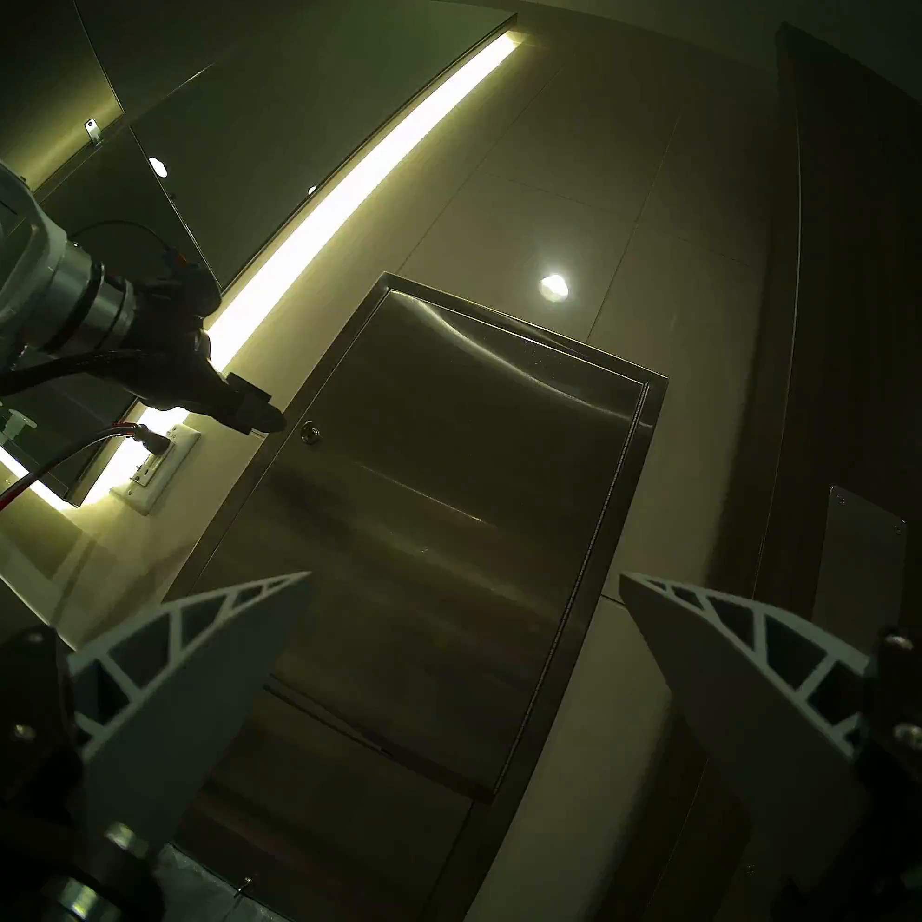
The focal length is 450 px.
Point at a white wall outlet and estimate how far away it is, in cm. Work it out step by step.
Pixel: (155, 472)
Edge pixels: (128, 503), (183, 424)
Size in pixels = sqrt((183 - 128)^2 + (503 - 424)^2) = 96 px
Actual size ≈ 12.0 cm
Distance = focal length * actual size / size in pixels = 450 * 12.0 / 96 = 56.2 cm
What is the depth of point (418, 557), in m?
0.497
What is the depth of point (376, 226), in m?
0.709
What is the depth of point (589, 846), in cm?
39.1
